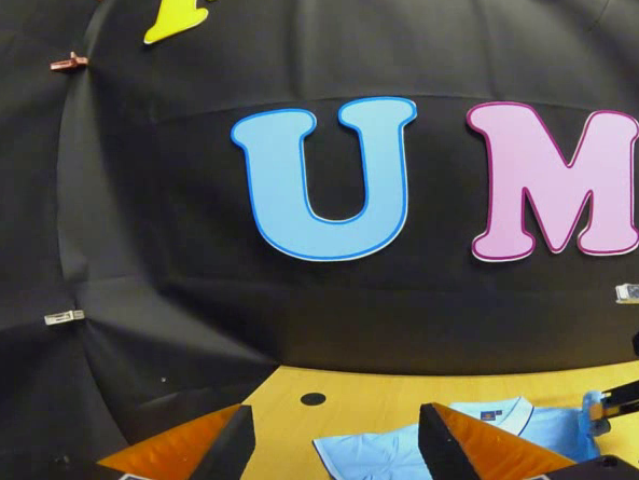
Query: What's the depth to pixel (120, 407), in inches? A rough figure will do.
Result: Pixel (120, 407) sits about 26 inches away.
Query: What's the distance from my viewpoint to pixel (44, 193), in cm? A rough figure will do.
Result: It's about 61 centimetres away.
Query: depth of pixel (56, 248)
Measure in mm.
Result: Pixel (56, 248) sits about 633 millimetres away.
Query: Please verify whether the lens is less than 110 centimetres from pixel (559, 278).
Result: Yes
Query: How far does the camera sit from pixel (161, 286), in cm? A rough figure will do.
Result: Roughly 74 centimetres from the viewpoint.
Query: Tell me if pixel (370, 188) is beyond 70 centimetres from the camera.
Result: No
